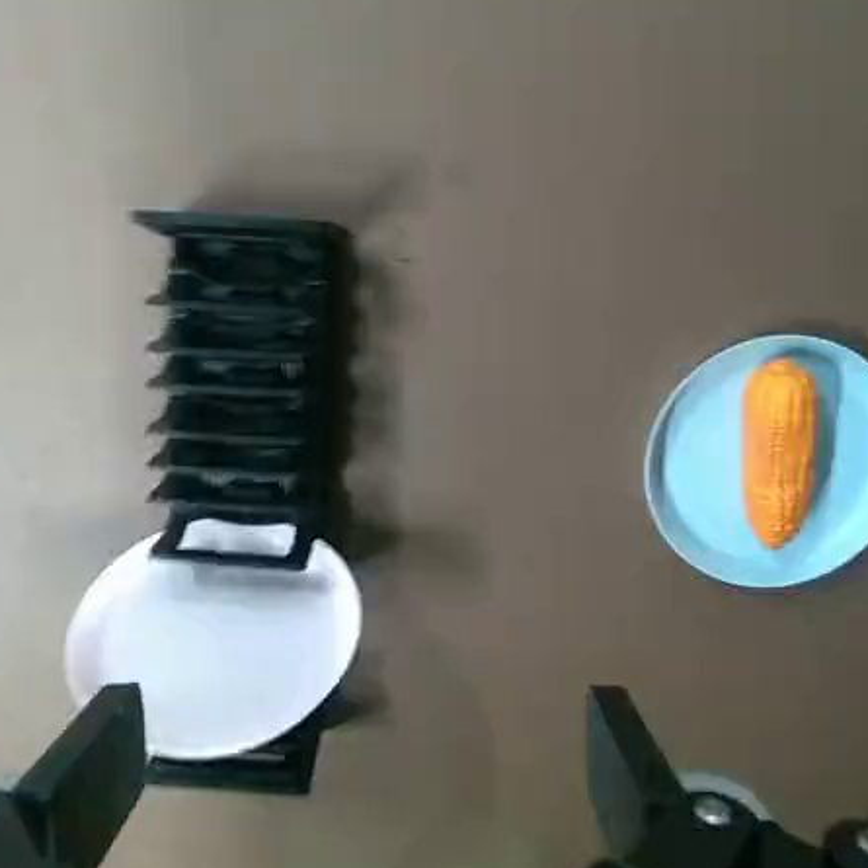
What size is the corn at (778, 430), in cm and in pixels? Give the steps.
True size ≈ 13.5 cm
Edges: (775, 549), (781, 360)
Size in pixels = sqrt((781 - 775)^2 + (549 - 360)^2) = 189 px
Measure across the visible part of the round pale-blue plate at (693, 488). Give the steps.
True size ≈ 18.3 cm
Edges: (690, 374), (862, 546)
Size in pixels = sqrt((862 - 690)^2 + (546 - 374)^2) = 243 px
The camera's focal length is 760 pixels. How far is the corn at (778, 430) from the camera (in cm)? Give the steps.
Depth = focal length * true size / size in pixels = 760 * 13.5 / 189 = 54.3 cm
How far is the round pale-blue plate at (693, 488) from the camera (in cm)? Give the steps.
Depth = focal length * true size / size in pixels = 760 * 18.3 / 243 = 57.2 cm
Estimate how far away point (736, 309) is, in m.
0.526
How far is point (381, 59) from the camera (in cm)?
49.7
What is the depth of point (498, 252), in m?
0.523
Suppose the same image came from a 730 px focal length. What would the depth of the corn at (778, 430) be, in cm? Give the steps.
Depth = focal length * true size / size in pixels = 730 * 13.5 / 189 = 52.1 cm
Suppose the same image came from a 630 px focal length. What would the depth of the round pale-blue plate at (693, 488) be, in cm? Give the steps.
Depth = focal length * true size / size in pixels = 630 * 18.3 / 243 = 47.4 cm
